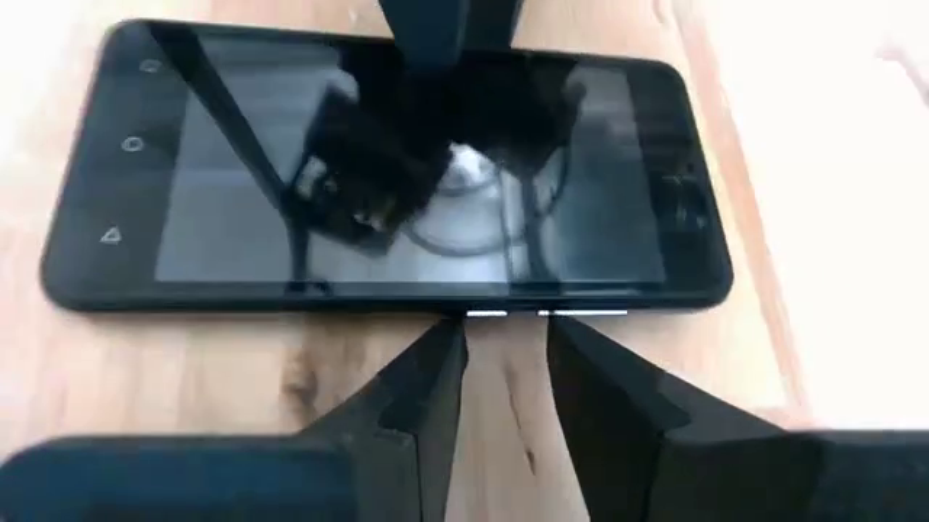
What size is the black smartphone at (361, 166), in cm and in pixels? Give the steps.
Actual span ≈ 15.4 cm
Opposite edges: (69, 164), (705, 169)
Span in pixels = sqrt((705 - 69)^2 + (169 - 164)^2) = 636 px
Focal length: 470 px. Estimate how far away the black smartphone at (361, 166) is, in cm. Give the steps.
Distance = focal length * actual span / span in pixels = 470 * 15.4 / 636 = 11.4 cm
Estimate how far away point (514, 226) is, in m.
0.109
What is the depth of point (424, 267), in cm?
10.5
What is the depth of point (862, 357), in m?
0.141
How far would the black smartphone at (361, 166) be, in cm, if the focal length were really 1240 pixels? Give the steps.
Distance = focal length * actual span / span in pixels = 1240 * 15.4 / 636 = 30.0 cm
